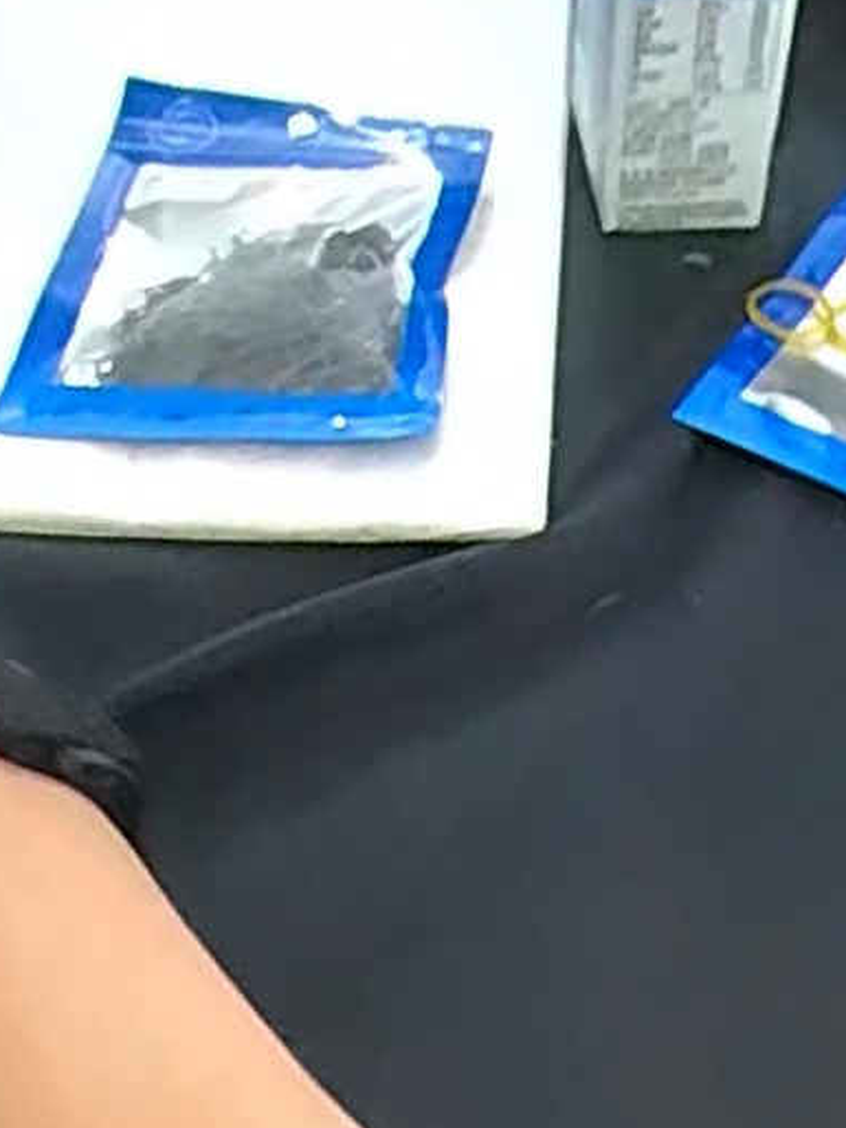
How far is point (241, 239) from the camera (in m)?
0.363
